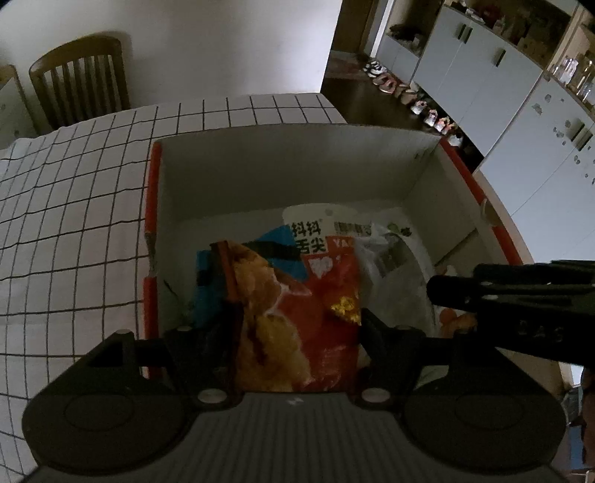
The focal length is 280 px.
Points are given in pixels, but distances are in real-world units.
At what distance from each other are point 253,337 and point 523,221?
1856mm

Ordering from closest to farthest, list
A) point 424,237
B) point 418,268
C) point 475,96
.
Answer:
1. point 418,268
2. point 424,237
3. point 475,96

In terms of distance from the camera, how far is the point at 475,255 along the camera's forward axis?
0.743 feet

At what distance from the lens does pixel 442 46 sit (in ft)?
4.770

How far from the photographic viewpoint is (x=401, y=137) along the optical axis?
243 millimetres

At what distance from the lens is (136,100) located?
0.863 meters

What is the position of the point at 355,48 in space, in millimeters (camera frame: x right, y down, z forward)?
(633, -2071, 2290)

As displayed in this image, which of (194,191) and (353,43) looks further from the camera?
(353,43)

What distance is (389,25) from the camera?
6.303ft

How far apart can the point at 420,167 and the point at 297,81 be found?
3.212ft

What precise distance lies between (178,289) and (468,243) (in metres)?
0.268

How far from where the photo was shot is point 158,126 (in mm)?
344

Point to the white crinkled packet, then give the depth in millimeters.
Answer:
(390, 260), 200 millimeters

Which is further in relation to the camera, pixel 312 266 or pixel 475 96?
pixel 475 96

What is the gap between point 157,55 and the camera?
736mm

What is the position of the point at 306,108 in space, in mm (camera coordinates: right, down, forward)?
(19, -224, 407)

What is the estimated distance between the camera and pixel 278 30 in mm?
795

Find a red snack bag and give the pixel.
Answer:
[298,334]

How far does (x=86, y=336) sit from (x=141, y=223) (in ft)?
0.436
